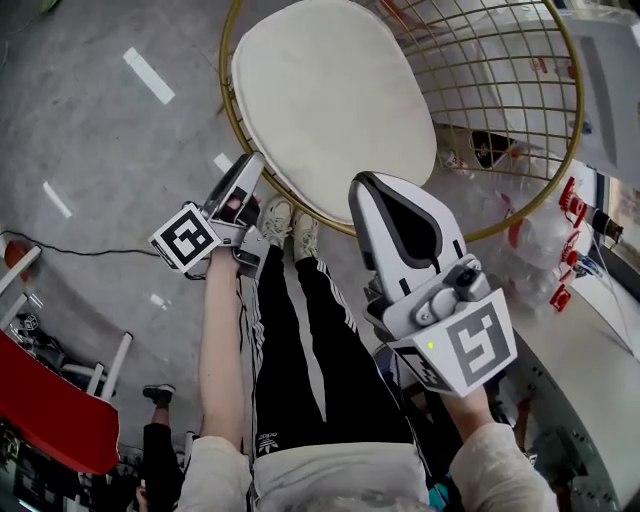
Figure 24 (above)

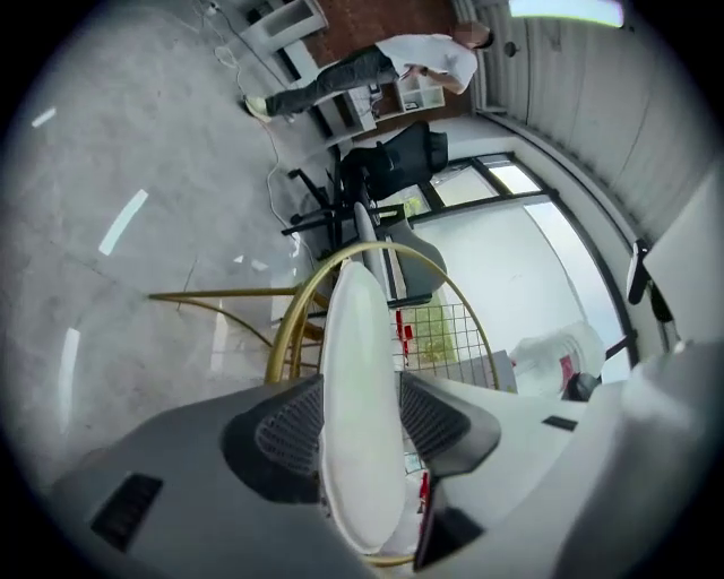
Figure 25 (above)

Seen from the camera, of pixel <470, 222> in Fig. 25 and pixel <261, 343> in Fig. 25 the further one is pixel <470, 222> in Fig. 25.
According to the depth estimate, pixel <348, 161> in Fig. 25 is 3 feet from the camera.
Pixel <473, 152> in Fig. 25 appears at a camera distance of 5 feet.
